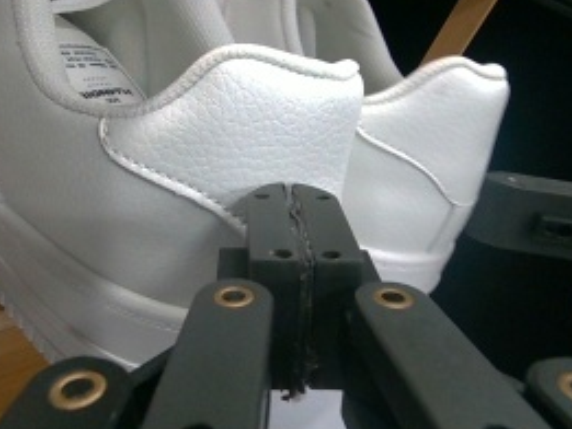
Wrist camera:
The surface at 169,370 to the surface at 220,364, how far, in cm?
~0.6 centimeters
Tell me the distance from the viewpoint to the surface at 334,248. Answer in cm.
~8.9 centimeters
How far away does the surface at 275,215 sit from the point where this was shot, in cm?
~10.2 centimeters
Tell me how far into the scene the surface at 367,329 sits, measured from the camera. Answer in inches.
~2.8 inches
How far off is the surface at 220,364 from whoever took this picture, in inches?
~2.4 inches
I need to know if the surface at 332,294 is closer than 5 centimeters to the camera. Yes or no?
no
